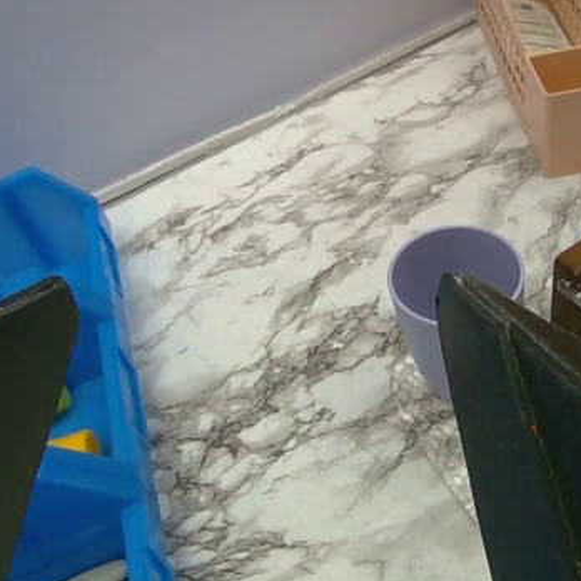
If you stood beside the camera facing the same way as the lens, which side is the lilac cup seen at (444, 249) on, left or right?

right

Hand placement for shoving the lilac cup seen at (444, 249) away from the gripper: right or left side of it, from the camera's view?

left

